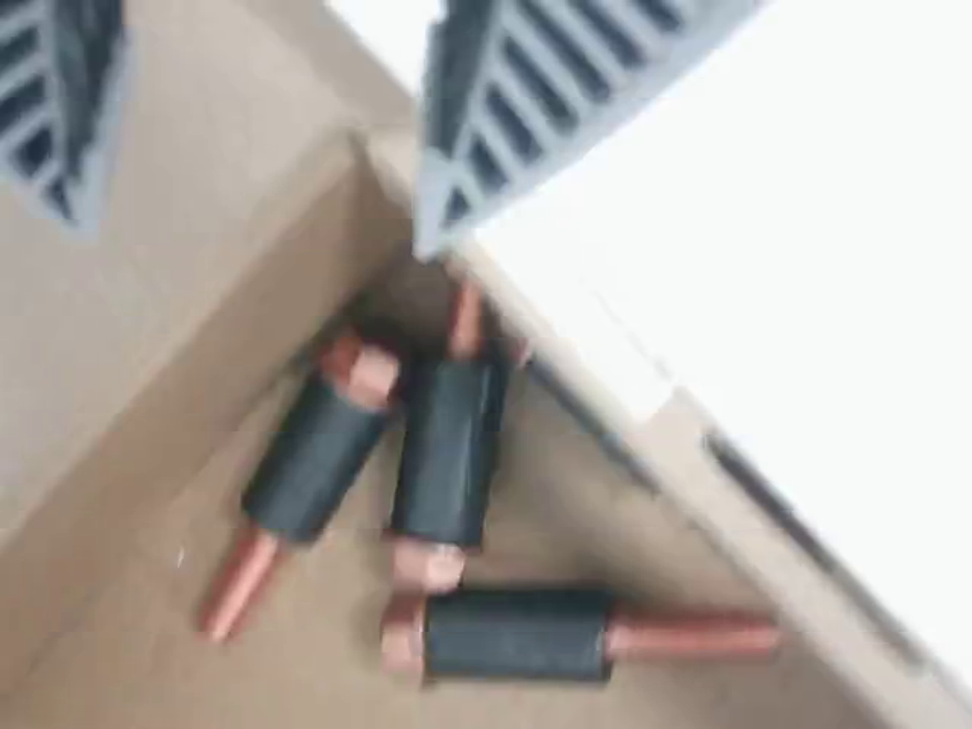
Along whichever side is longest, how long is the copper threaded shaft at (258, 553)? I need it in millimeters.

34

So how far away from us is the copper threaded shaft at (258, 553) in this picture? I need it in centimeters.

20.3

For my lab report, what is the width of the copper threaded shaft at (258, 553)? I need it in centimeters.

1.1

